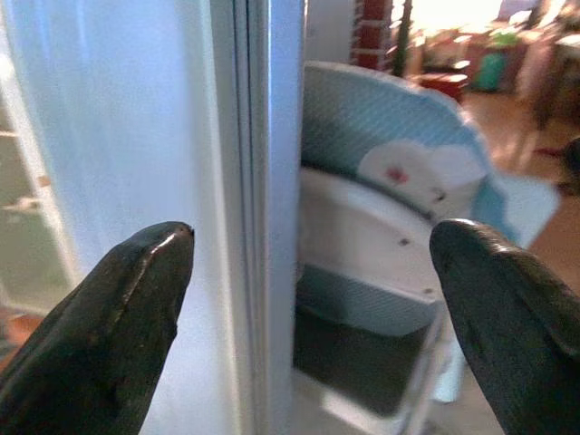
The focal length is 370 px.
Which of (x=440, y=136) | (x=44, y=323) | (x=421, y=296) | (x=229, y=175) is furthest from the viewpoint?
(x=421, y=296)

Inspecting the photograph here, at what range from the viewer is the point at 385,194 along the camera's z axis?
1.128ft

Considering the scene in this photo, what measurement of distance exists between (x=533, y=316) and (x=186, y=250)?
0.242ft

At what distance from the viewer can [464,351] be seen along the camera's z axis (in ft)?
0.274

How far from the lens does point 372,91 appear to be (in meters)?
0.322

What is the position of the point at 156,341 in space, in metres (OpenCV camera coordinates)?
(-0.027, 0.026, 0.074)

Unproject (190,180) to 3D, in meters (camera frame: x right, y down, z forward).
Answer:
(-0.056, -0.018, 0.211)

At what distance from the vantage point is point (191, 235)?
102 mm

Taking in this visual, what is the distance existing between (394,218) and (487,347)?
0.888 ft

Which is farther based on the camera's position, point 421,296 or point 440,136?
point 421,296

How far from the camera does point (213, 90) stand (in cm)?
17.7

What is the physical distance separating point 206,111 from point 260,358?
0.174 m

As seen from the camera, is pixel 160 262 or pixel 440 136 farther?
pixel 440 136

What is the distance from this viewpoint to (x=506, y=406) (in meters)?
0.069

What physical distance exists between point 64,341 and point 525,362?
0.251 ft

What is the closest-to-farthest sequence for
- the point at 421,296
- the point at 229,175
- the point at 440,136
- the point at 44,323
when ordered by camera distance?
the point at 44,323 → the point at 229,175 → the point at 440,136 → the point at 421,296

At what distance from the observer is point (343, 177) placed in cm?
36.3

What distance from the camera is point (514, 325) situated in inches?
2.58

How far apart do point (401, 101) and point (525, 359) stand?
0.276m

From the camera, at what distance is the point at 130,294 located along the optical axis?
0.211ft

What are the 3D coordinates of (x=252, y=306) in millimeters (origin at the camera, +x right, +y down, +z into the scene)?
(-24, 61, 237)

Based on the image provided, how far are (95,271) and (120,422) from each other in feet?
0.094
